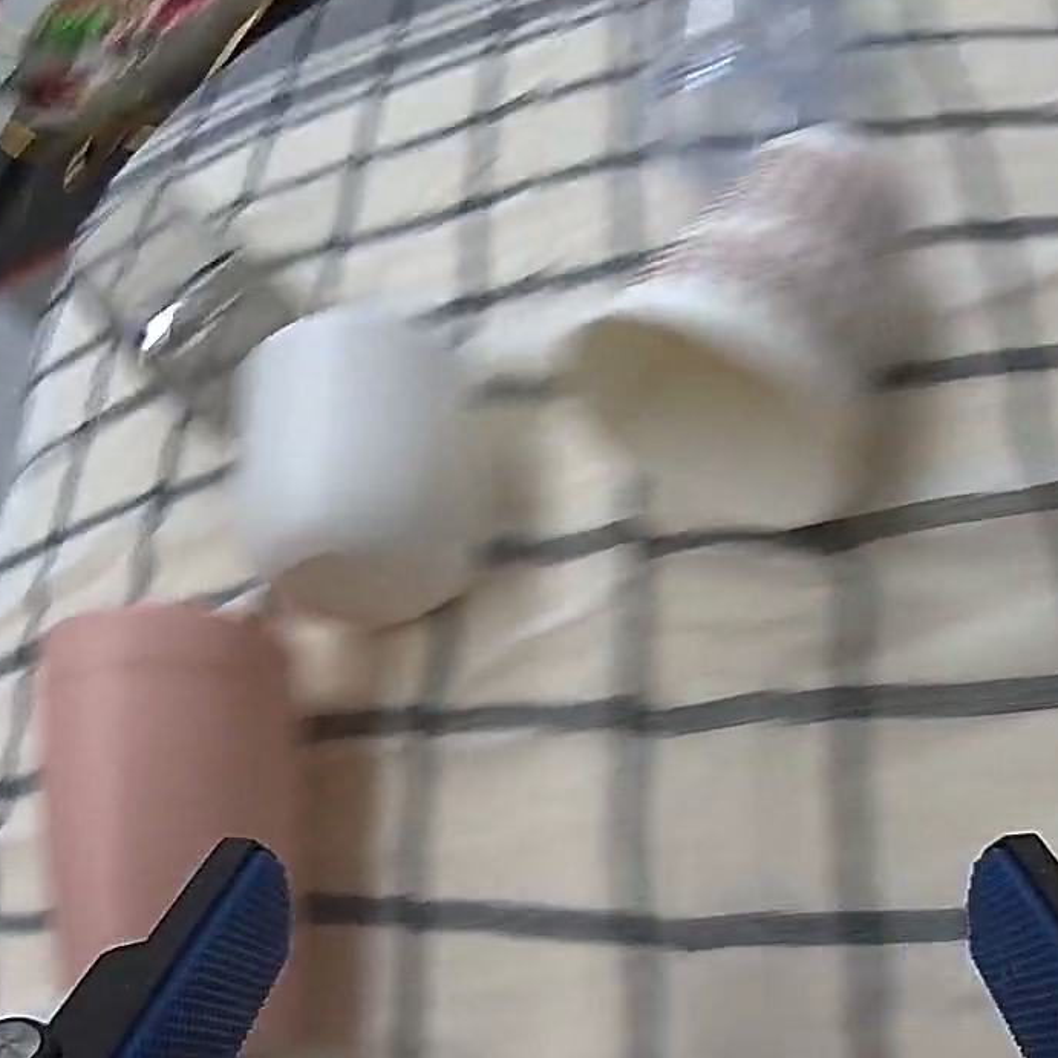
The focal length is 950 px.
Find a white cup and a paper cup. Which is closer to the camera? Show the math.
White cup: at (363, 516), depth ≈ 22.0 cm
Paper cup: at (729, 371), depth ≈ 19.6 cm
Comparison: 19.6 < 22.0
Closer to the camera: paper cup
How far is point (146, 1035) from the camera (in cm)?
7.3
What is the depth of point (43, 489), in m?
0.35
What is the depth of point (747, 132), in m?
0.26
